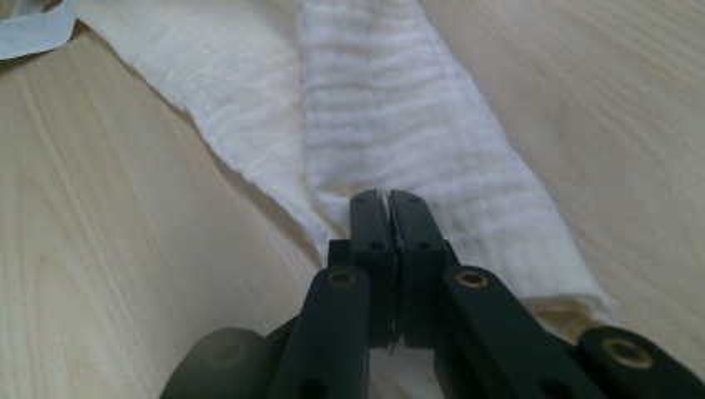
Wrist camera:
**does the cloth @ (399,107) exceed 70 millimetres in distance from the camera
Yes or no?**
Yes.

